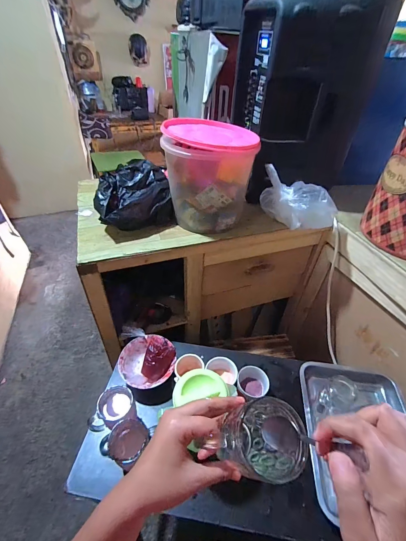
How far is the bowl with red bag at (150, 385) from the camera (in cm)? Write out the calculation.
Endpoints: (147, 334), (147, 405)
True span ≈ 19.5 cm
Apparent span = 405 - 334 = 71 px
Focal length ≈ 270 px
Depth = focal length · true span / apparent span = 270 · 19.5 / 71 = 74.2 cm
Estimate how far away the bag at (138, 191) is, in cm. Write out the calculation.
Endpoints: (93, 201), (172, 201)
True span ≈ 23.1 cm
Apparent span = 172 - 93 = 79 px
Depth = focal length · true span / apparent span = 270 · 23.1 / 79 = 78.9 cm
